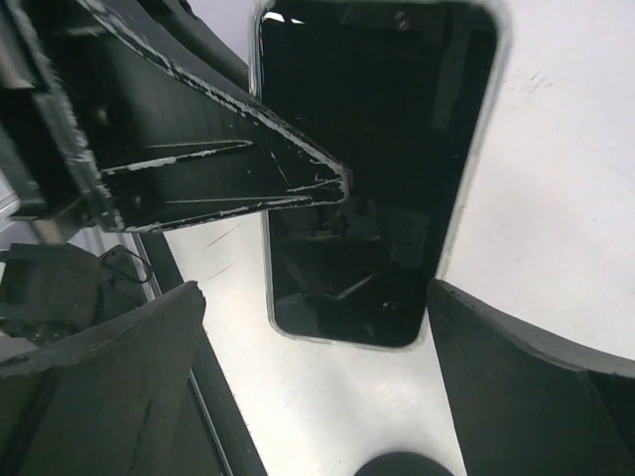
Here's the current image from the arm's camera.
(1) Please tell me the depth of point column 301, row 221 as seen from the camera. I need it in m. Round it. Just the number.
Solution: 0.15
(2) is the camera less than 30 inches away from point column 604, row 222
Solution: Yep
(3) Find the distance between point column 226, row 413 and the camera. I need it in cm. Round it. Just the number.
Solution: 38
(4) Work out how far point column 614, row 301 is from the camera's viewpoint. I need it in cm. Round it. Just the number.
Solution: 34
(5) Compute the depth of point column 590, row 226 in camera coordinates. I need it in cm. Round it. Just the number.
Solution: 37
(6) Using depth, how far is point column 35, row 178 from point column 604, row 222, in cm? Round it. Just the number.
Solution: 44
